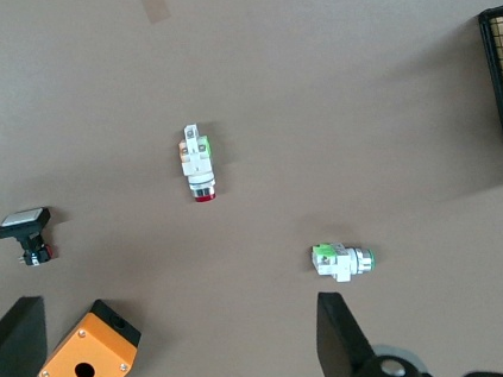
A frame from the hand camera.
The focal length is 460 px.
The orange box at 94,357: lateral and vertical shift needed to align the TCP (millimetres)? A rough figure will do.
left 117 mm, then down 208 mm
What is the remaining forward travel for the fingers to reach the orange box at 94,357 (millimetres)? A rough figure will do.
310 mm
